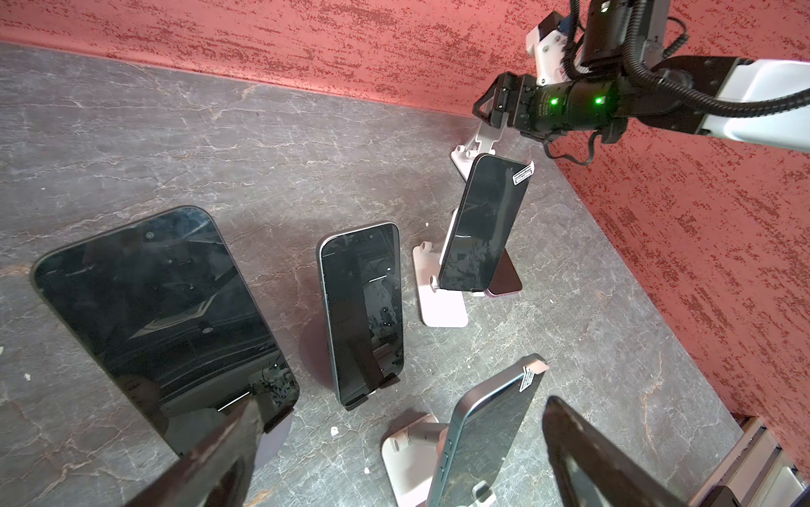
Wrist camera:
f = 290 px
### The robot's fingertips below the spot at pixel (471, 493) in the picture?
No

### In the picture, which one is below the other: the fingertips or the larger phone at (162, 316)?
The fingertips

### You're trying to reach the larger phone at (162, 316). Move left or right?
Left

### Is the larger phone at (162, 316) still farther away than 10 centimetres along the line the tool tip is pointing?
No

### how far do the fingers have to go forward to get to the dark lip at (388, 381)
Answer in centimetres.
12.8 centimetres

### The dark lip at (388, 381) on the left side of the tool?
Yes

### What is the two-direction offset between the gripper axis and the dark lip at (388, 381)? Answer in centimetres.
Left 1.3 centimetres, then down 13.9 centimetres

